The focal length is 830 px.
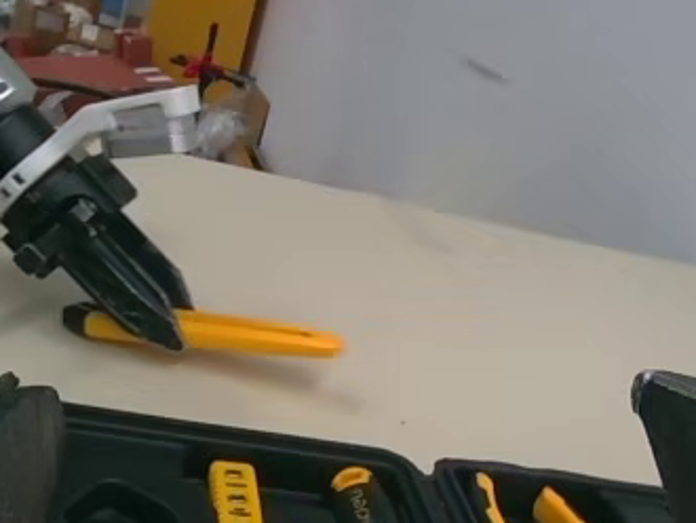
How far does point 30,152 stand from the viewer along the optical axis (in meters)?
0.381

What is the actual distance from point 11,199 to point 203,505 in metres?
0.181

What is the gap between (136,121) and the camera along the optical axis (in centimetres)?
39.2

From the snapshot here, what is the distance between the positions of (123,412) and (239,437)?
47 mm

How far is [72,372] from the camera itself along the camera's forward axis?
0.360 metres

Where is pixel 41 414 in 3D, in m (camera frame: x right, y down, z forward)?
(-0.035, 0.017, 0.090)

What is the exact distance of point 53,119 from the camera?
0.394m

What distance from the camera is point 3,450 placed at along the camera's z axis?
0.250 feet

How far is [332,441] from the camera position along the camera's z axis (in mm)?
339

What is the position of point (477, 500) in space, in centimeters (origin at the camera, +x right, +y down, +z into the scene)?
(5.3, 9.8, 33.7)

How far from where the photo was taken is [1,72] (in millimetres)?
382

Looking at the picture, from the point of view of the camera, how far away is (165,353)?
0.400 meters

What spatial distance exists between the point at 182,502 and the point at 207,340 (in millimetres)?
127

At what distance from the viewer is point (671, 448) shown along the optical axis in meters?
0.093

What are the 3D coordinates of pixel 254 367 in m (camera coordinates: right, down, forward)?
(-0.048, 0.054, 0.414)
